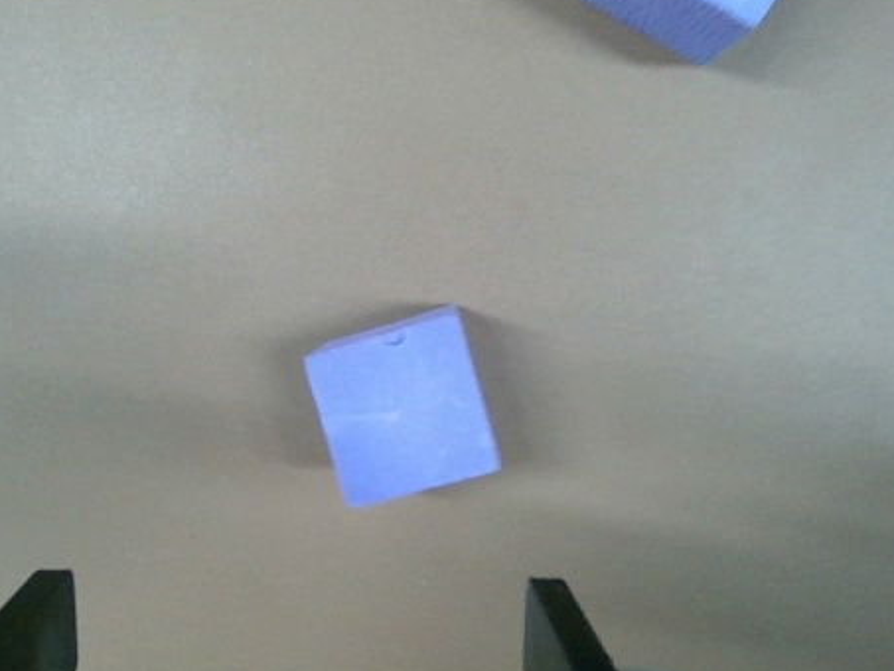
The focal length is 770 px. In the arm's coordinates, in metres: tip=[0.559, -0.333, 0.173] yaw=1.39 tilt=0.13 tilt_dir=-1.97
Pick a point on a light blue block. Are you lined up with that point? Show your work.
Light blue block: at (403, 411)
Where the gripper would land: (362, 472)
Error right in the image ≈ 0.015 m
Error up in the image ≈ 0.023 m
Image right, in the arm's axes = (cos(yaw), sin(yaw)) = (cos(1.39), sin(1.39)) = (0.180, 0.984)
Image up, in the arm's axes = (-sin(yaw), cos(yaw)) = (-0.984, 0.180)
Move = error right * image right + error up * image up = 0.015 * (0.180, 0.984) + 0.023 * (-0.984, 0.180) = (-0.020, 0.019) m
New position = tip + move = (0.559, -0.333) + (-0.020, 0.019) = (0.539, -0.314) m
Distance to move = sqrt((-0.020)^2 + 0.019^2) = 0.028 m
Lined up (within 0.02 m)? 0.028 >= 0.02, so no
